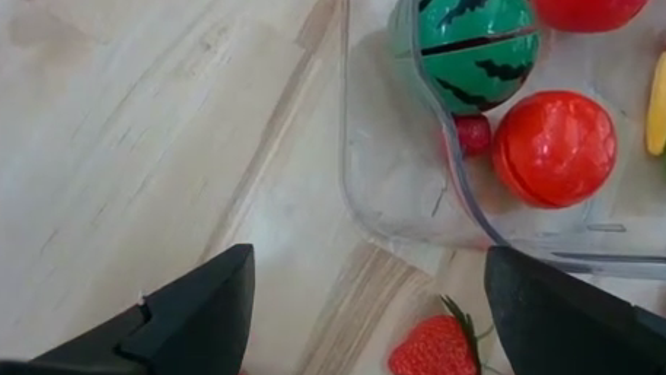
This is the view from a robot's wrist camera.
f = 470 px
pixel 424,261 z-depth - 22cm
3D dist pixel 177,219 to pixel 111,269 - 3cm
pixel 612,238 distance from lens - 26cm
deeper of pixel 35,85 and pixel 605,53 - Pixel 605,53
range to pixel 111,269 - 18cm
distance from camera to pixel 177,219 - 19cm
